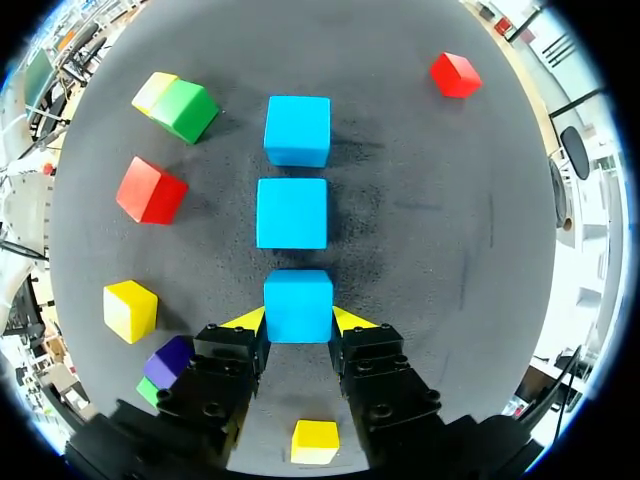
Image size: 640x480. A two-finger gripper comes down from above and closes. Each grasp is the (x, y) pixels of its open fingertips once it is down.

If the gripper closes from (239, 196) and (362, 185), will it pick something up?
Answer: No

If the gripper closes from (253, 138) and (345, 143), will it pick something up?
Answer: Yes

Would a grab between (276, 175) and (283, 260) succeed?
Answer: Yes

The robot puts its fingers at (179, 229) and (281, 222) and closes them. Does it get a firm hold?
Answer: No

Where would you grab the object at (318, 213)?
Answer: [[246, 217], [341, 216]]

